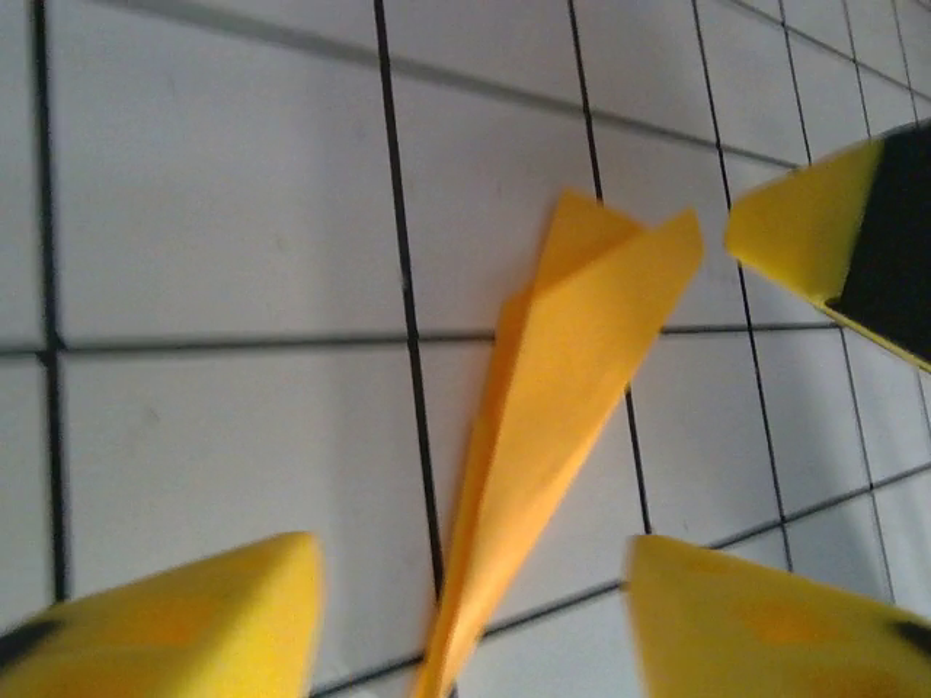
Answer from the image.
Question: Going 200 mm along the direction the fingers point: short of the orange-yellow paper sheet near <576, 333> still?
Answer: no

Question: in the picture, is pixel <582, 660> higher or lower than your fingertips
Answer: lower

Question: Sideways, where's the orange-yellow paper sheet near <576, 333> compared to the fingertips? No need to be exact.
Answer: 41 mm right

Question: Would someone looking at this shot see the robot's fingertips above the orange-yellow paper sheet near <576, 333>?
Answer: no

